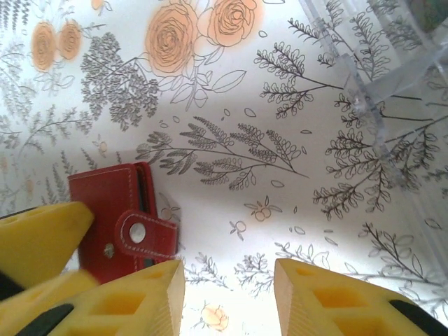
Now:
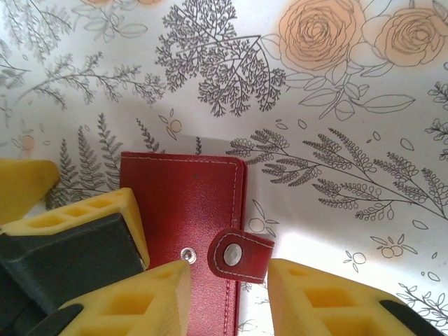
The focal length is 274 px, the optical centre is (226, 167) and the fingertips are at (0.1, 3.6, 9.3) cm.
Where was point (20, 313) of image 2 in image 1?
out of view
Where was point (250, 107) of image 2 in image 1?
[142, 116]
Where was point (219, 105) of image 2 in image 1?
[124, 121]
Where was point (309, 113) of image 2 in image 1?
[178, 108]
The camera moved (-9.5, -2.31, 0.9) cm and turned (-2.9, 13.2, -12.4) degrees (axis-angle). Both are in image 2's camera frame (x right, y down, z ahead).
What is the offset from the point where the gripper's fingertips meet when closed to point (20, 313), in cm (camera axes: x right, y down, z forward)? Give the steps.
In image 1: out of view, so can't triangulate
Estimated depth ≈ 8.3 cm
Right of the camera = (x - centre x) * depth / focal length = (20 - 226) * 8.3 / 274 = -6.2 cm
Down from the camera = (y - centre y) * depth / focal length = (313 - 167) * 8.3 / 274 = 4.4 cm
Offset = (right, down, depth) - fingertips = (-6.2, 4.4, 8.3) - (0.1, 3.6, 9.3) = (-6.3, 0.8, -1.0) cm
Between the fingers? no
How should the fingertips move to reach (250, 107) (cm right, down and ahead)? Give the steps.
In image 1: (142, 116)
Lens distortion: small
With the camera's turn undone = (142, 116) rotated by (2.9, -13.2, 12.4) degrees = (82, 69)
Disparity in x = 82 - 250 = -168 px
Pixels from centre = 82 - 226 = -144 px
Depth = (focal length * move right - pixels from centre * move ahead) / disparity = (274 * (-9.5) - (-144) * 0.9) / (-168) = (-2603 - (-129.6)) / (-168) = -2473.4 / (-168) = 14.7 cm
Right of the camera = (x - centre x) * depth / focal length = (250 - 226) * 14.7 / 274 = 1.3 cm
Down from the camera = (y - centre y) * depth / focal length = (107 - 167) * 14.7 / 274 = -3.2 cm
Offset = (right, down, depth) - fingertips = (1.3, -3.2, 14.7) - (0.1, 3.6, 9.3) = (1.2, -6.8, 5.4) cm
Between the fingers? no
